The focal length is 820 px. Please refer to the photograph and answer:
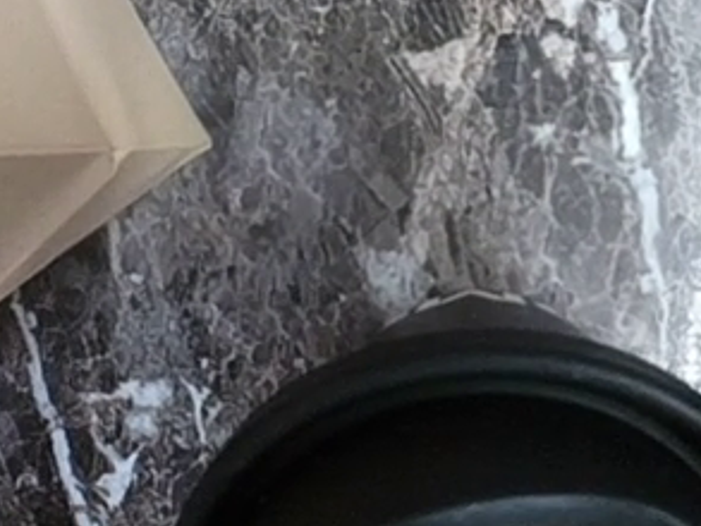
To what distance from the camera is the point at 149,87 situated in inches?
7.22

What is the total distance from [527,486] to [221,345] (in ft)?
0.478

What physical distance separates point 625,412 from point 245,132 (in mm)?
138

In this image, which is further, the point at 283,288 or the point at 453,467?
the point at 283,288

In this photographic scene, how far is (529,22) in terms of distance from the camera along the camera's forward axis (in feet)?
0.620

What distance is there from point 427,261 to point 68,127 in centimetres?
9.7

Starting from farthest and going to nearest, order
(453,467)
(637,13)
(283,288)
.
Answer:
(283,288) > (637,13) > (453,467)

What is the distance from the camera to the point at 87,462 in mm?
224

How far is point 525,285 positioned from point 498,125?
0.131 ft

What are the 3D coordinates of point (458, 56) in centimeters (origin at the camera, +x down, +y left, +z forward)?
(-5.0, -2.6, 19.3)

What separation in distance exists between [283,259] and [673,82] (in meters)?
0.106

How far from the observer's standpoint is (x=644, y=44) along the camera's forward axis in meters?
0.185

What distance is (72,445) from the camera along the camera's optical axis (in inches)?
8.83

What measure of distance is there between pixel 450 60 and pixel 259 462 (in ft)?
0.411

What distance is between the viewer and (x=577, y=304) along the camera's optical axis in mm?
198

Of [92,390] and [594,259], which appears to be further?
[92,390]

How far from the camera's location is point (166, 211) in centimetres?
20.9

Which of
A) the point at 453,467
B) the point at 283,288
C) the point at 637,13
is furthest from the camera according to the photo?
the point at 283,288

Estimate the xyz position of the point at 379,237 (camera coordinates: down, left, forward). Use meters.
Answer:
(-0.006, -0.007, 0.202)

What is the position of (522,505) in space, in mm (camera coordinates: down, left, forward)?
(23, -16, 75)

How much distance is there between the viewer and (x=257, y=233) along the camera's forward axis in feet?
0.678

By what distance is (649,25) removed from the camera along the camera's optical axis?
0.605ft
